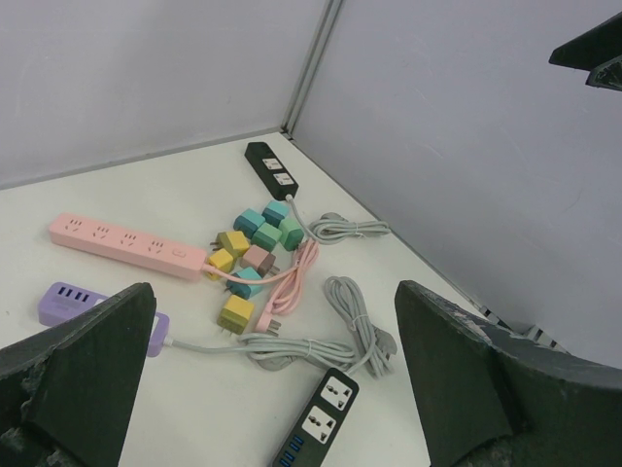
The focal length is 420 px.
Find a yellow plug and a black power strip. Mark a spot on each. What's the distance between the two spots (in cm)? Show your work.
Yellow plug: pixel (220, 260), depth ≈ 64.5 cm
Black power strip: pixel (305, 447), depth ≈ 49.1 cm
Gap in the image plane ≈ 24.3 cm
Depth gap = 64.5 - 49.1 = 15.4 cm
Total distance = √(gap in the image plane² + depth gap²) = √(24.3² + 15.4²) = 28.8 cm
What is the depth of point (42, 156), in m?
0.697
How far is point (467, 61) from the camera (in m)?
0.761
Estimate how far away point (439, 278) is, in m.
0.838
